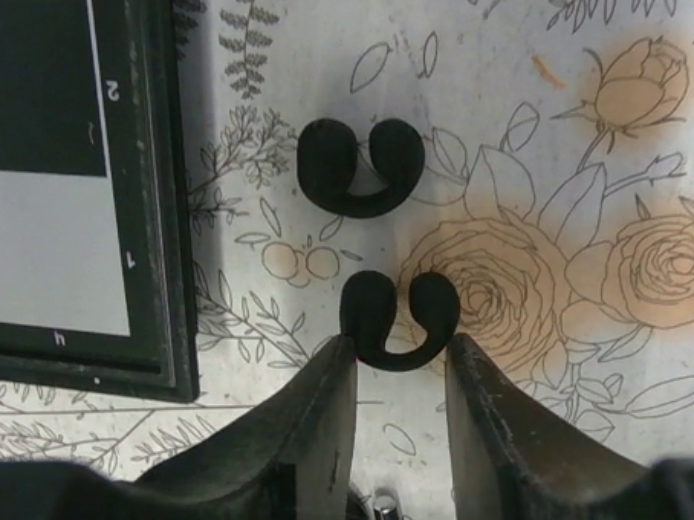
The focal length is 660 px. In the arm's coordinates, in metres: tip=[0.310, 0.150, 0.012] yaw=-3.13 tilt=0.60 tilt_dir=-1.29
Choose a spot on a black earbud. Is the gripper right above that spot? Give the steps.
Black earbud: at (327, 141)
Going straight down, the gripper lands at: (407, 332)
Error right in the picture ≈ -0.014 m
Error up in the picture ≈ 0.046 m
Picture right, in the arm's axes = (cos(yaw), sin(yaw)) = (cos(-3.13), sin(-3.13)) = (-1.000, -0.012)
Picture up, in the arm's axes = (-sin(yaw), cos(yaw)) = (0.012, -1.000)
Move = error right × picture right + error up × picture up = -0.014 × (-1.000, -0.012) + 0.046 × (0.012, -1.000) = (0.015, -0.046) m
Goal = tip + move = (0.310, 0.150) + (0.015, -0.046) = (0.325, 0.104) m
Length of the move = √(0.015² + (-0.046)²) = 0.048 m
Lined up (within 0.02 m)? 0.048 ≥ 0.02, so no
